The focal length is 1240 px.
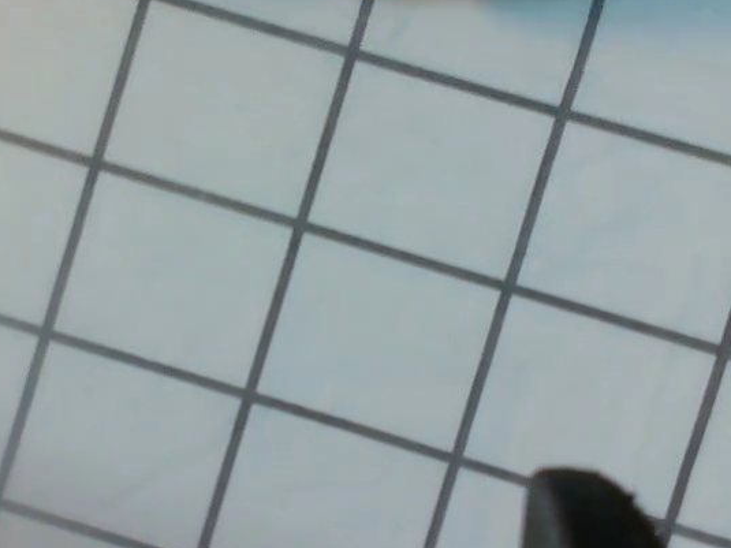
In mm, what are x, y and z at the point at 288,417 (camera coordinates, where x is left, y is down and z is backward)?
(18, 33, -284)

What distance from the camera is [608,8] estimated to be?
0.285 metres

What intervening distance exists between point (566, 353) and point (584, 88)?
0.060 m

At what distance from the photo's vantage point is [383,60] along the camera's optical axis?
28.3 cm

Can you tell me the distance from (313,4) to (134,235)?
2.64 inches

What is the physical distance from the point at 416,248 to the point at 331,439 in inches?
1.88

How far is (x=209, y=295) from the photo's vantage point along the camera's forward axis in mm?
282

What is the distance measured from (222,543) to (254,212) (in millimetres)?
76

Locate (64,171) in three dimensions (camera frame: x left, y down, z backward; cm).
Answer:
(6.9, -2.4, -28.0)

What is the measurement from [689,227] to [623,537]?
199mm

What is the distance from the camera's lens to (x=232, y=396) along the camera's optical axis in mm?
283

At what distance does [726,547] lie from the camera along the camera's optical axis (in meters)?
0.291

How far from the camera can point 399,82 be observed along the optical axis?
11.15 inches

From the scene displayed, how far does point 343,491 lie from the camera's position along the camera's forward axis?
0.285 metres

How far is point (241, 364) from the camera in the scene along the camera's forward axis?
0.283m

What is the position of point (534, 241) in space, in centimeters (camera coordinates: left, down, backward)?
(-3.8, -0.8, -28.6)

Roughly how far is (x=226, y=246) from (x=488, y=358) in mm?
65

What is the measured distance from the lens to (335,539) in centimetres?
28.6
